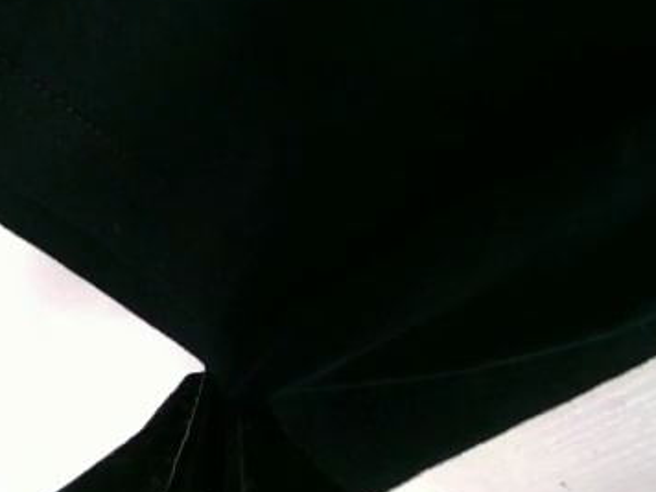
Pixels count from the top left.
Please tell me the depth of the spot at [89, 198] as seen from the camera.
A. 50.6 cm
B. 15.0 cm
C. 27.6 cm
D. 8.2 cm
B. 15.0 cm

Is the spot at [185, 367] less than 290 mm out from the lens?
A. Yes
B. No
A. Yes

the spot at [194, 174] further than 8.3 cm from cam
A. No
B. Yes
B. Yes

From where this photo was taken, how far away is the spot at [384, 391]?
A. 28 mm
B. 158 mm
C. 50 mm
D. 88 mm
B. 158 mm

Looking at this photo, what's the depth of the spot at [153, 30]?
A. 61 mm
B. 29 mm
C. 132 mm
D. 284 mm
C. 132 mm

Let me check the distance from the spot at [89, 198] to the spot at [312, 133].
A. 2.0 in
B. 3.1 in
A. 2.0 in

